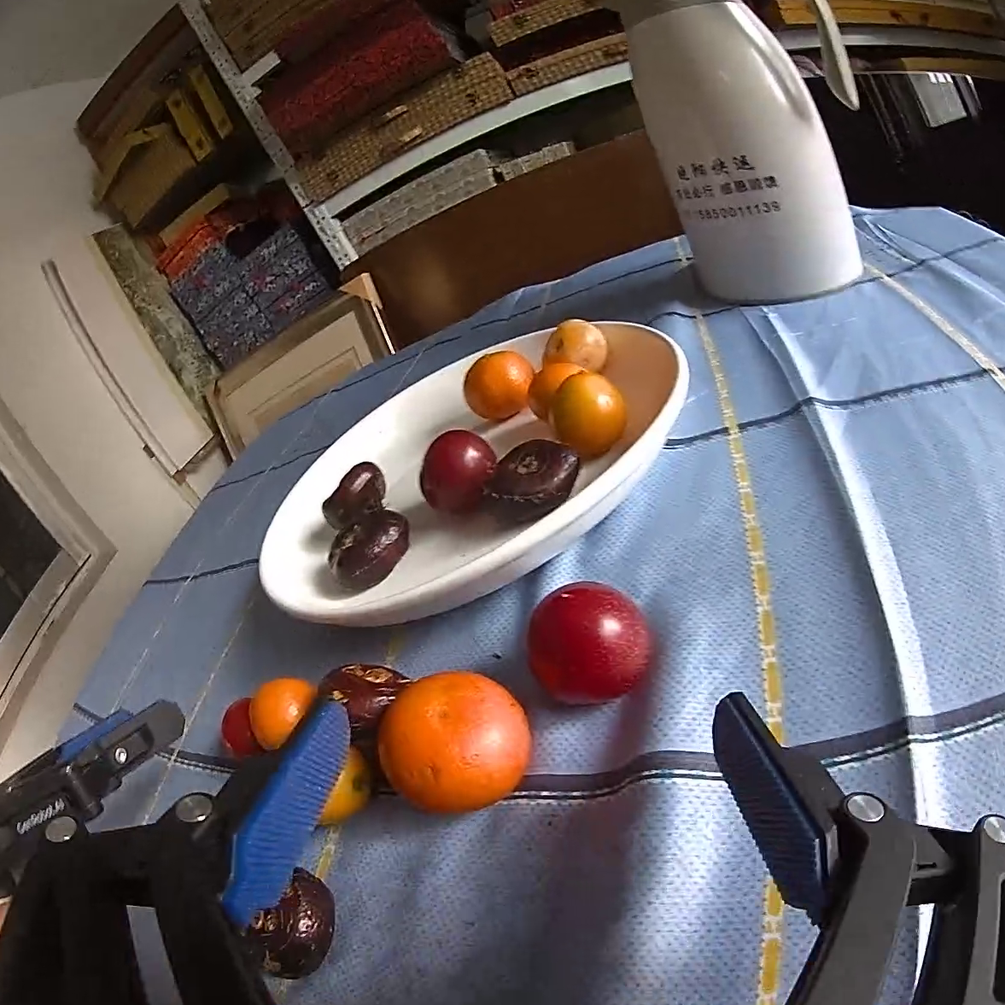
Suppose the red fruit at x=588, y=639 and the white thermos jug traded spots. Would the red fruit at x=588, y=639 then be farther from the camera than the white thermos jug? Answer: Yes.
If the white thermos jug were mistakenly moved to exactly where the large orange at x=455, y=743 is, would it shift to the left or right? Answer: Left.
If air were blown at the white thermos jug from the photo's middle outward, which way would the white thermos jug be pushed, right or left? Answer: Right.
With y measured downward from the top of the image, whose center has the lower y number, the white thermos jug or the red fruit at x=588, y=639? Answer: The white thermos jug.
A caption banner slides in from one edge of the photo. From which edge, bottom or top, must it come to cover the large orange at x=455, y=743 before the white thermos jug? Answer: Bottom.
